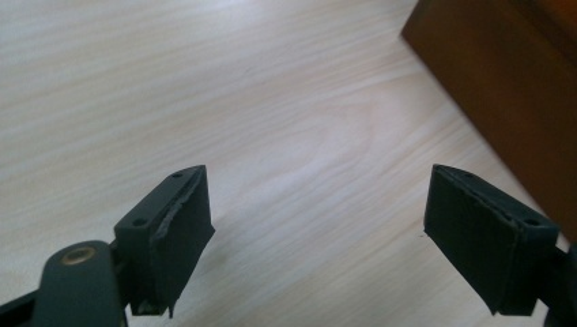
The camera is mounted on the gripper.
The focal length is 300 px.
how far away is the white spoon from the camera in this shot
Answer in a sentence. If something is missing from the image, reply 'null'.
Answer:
null
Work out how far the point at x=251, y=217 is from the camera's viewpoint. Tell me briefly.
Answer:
13.2 centimeters from the camera.
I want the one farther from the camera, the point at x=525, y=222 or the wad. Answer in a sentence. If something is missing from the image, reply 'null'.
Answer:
null
